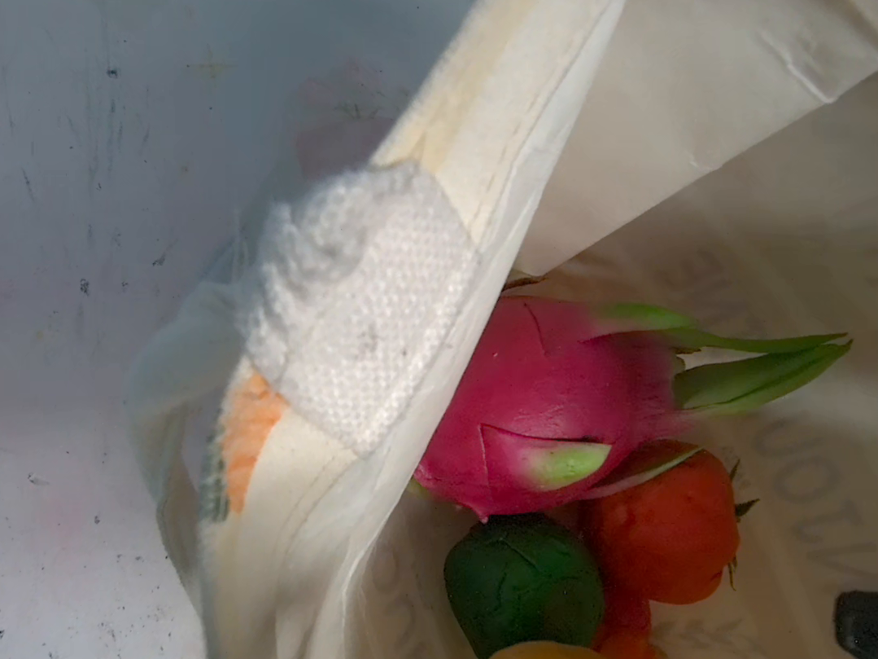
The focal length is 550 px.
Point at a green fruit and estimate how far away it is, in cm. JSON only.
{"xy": [525, 589], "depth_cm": 22.1}
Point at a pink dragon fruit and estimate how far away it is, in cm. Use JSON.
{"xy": [569, 388], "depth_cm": 19.2}
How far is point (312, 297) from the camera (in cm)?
7.0
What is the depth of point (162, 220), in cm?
32.7
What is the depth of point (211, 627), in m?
0.077
